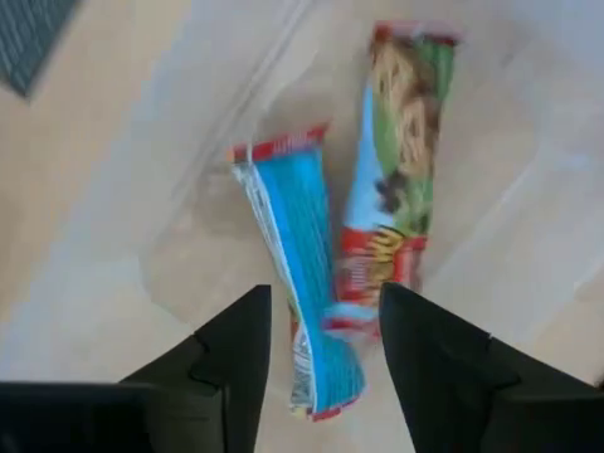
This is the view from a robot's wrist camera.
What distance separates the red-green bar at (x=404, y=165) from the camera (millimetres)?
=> approximately 156 millimeters
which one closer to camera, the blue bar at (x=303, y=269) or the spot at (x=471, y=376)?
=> the spot at (x=471, y=376)
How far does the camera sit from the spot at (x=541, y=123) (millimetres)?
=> approximately 181 millimeters
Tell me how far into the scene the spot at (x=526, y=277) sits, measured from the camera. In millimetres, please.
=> approximately 198 millimeters
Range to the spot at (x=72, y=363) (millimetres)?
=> approximately 196 millimeters
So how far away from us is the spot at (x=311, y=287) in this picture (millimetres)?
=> approximately 164 millimeters
